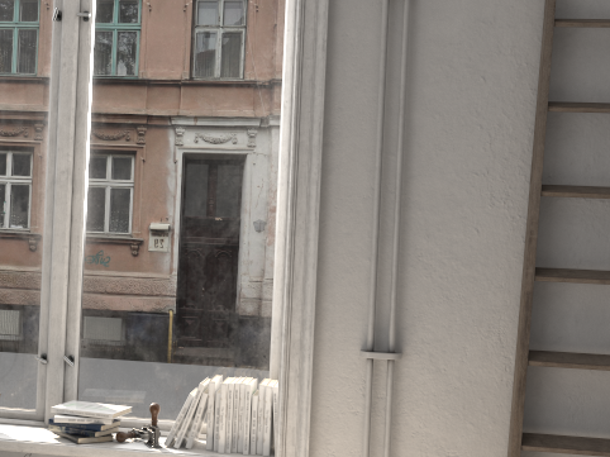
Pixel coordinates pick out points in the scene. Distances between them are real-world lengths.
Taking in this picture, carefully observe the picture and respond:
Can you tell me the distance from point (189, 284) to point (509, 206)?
4.11 feet

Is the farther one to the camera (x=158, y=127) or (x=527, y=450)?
(x=158, y=127)

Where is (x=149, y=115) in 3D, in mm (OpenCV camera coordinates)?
(-581, -423, 4173)

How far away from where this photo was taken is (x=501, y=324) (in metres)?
3.57

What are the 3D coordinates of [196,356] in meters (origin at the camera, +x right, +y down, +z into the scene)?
(-0.40, 0.48, 4.16)

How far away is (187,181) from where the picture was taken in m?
4.16

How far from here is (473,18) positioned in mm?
3572

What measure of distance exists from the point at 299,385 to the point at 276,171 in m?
0.89

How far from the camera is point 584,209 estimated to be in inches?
140

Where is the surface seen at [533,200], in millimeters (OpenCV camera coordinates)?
(683, -84, 3457)

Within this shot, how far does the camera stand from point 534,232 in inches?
136

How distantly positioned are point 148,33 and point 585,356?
1.94 meters

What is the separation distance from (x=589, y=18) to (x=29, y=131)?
205cm

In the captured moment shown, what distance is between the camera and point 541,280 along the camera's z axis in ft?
11.4

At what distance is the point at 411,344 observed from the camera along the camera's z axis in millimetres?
3593

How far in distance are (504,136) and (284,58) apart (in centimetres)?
95

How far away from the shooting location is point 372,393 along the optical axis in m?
3.60

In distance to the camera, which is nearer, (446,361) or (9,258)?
(446,361)

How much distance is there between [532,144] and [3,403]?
7.16ft

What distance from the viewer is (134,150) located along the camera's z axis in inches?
165
